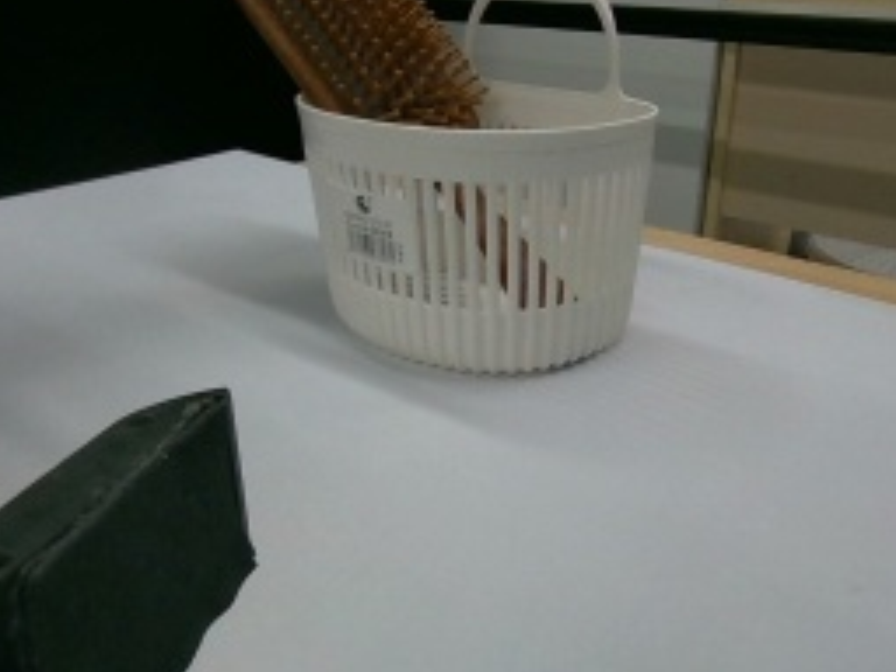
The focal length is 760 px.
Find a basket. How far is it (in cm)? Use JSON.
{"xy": [481, 218], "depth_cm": 28.1}
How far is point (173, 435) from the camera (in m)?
0.078
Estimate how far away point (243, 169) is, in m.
0.619
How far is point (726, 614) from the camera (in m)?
0.203
